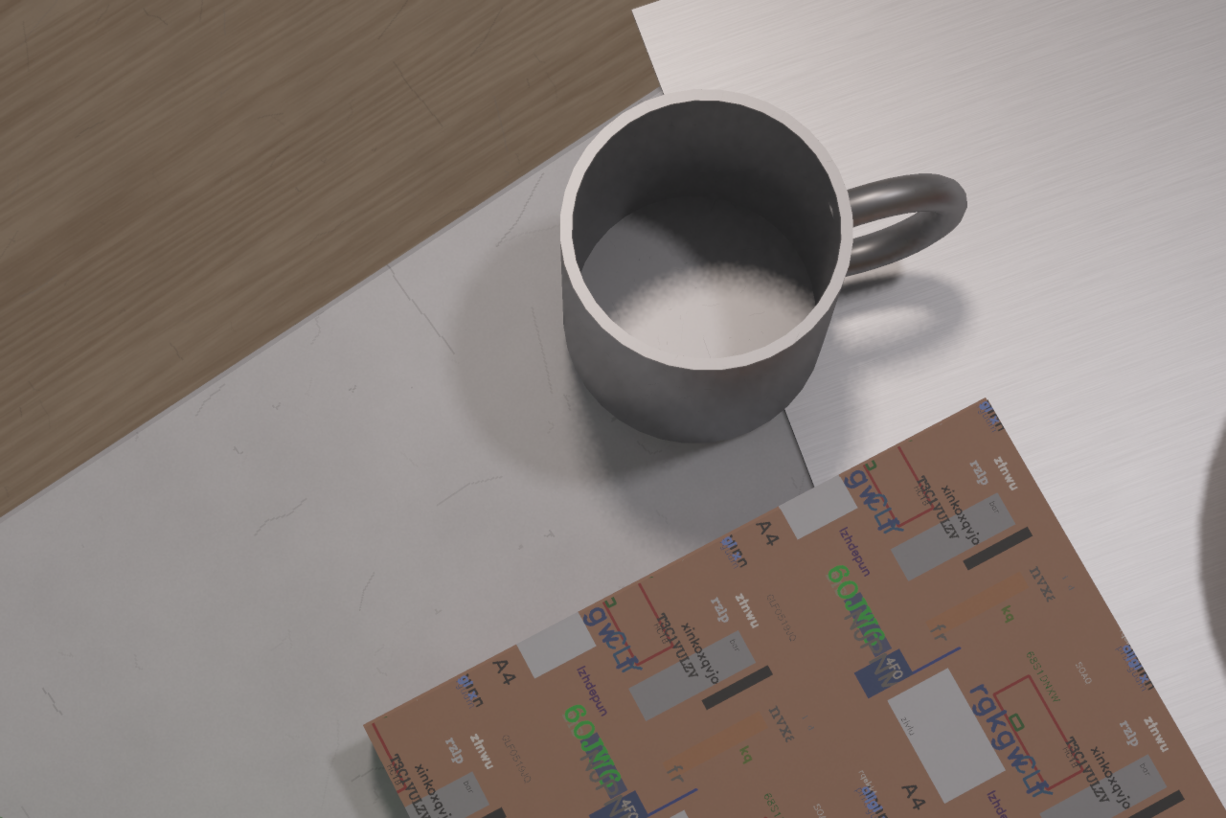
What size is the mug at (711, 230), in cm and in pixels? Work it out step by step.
Actual size ≈ 7.8 cm
Edges: (603, 128), (824, 336)
Size in pixels = √((824 - 603)² + (336 - 128)²) = 303 px
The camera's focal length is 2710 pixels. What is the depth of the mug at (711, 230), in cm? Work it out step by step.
Distance from the camera = focal length × actual size / size in pixels = 2710 × 7.8 / 303 = 69.8 cm
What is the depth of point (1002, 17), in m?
0.79
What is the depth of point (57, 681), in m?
0.75
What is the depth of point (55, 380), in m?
1.40
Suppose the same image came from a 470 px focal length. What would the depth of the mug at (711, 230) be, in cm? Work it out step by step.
Distance from the camera = focal length × actual size / size in pixels = 470 × 7.8 / 303 = 12.1 cm
